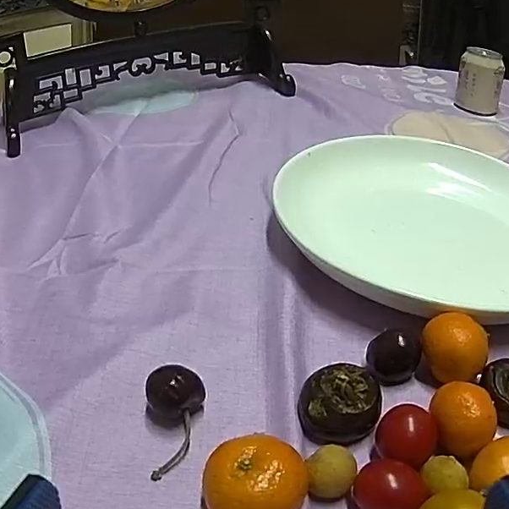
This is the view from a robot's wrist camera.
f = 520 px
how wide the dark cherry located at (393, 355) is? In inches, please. approx. 1.2 in
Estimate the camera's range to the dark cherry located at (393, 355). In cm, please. approx. 27.3 cm
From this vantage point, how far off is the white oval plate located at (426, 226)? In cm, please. approx. 39.7 cm
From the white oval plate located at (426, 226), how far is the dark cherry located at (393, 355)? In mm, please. approx. 168 mm
